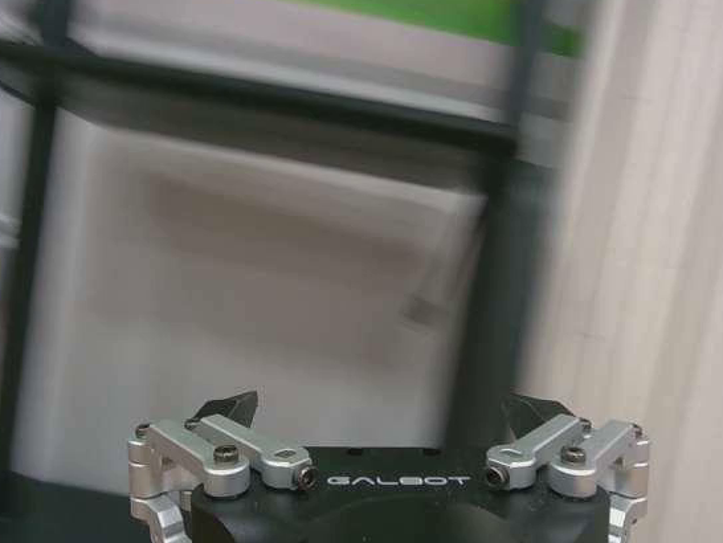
(1) I want to know how far the spot at pixel (143, 254) is from the camera. Use m. No need to be exact.
Solution: ~0.71 metres.
(2) I want to know how far the spot at pixel (645, 141) is from the camera. Use m. No need to be exact.
Solution: ~0.59 metres.
(3) I want to know how far the spot at pixel (109, 167) is from the camera. Use m. No need to be exact.
Solution: ~0.70 metres.
(4) I want to know how far the spot at pixel (665, 522) is from the camera. Use m. No need to be exact.
Solution: ~0.61 metres.
(5) I want to know how far the spot at pixel (560, 90) is from the camera. Use m. No need to be exact.
Solution: ~0.71 metres.
(6) I want to know how far the spot at pixel (707, 162) is from the camera. Use m. No need to be exact.
Solution: ~0.60 metres.
(7) What distance is the spot at pixel (11, 371) from the camera at? Use m. No need to be exact.
Solution: ~0.60 metres.
